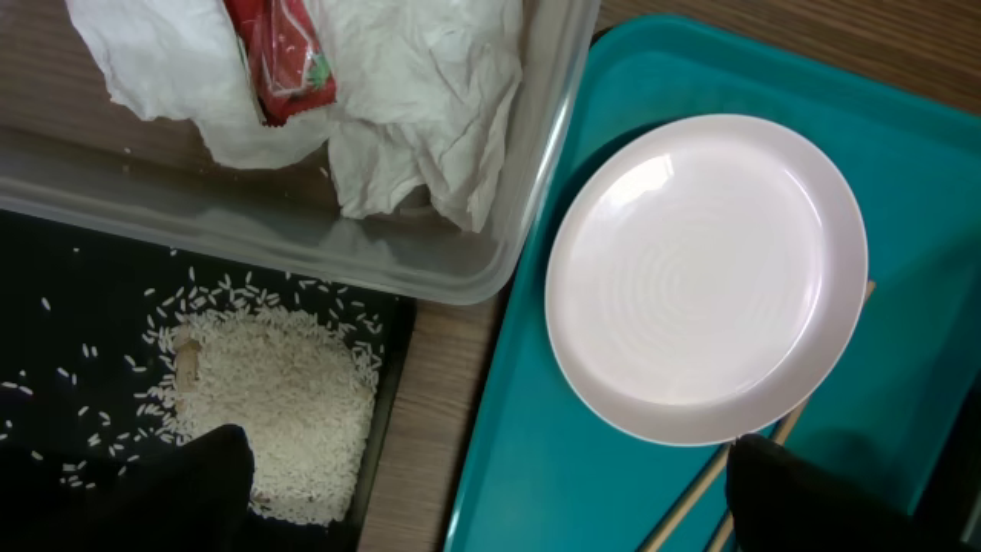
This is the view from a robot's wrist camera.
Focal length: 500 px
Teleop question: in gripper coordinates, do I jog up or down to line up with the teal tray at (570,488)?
Down
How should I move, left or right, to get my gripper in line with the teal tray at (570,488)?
Right
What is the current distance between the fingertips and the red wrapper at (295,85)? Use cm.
About 19cm
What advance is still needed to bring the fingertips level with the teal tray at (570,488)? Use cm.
About 15cm
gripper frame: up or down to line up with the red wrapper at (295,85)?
Up
